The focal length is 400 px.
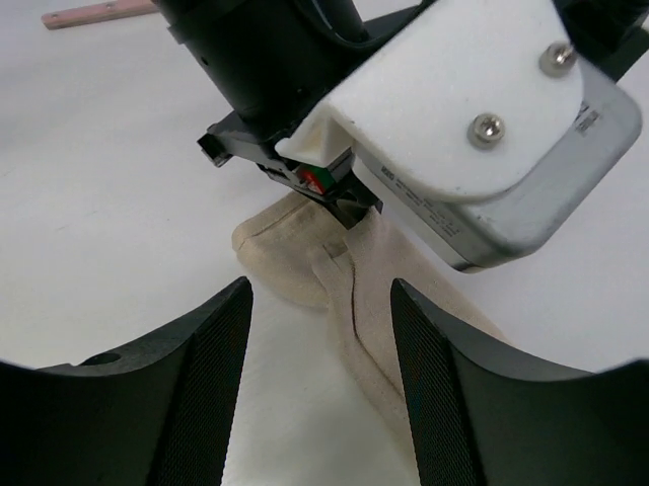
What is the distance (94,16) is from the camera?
349 mm

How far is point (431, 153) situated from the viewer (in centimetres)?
7.5

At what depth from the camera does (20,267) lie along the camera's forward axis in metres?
0.237

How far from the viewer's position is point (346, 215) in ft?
0.647

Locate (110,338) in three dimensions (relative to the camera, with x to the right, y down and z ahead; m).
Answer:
(-0.119, 0.053, 0.217)

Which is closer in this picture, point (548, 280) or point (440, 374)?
point (440, 374)

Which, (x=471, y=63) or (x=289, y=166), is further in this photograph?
(x=289, y=166)

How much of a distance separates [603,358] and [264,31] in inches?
9.35

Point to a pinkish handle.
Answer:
(96, 14)

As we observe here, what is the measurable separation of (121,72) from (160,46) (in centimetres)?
4.3

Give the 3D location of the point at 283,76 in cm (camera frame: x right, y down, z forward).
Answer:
(-1.4, -5.3, 12.7)

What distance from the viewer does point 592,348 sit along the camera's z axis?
0.726ft

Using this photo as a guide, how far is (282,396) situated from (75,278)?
14.2 centimetres

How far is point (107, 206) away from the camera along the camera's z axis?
25.9 centimetres

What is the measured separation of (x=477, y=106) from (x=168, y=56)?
335 millimetres

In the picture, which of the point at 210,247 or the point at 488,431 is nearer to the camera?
the point at 488,431

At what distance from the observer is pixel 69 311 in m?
0.224

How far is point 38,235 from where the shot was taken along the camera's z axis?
0.812 feet
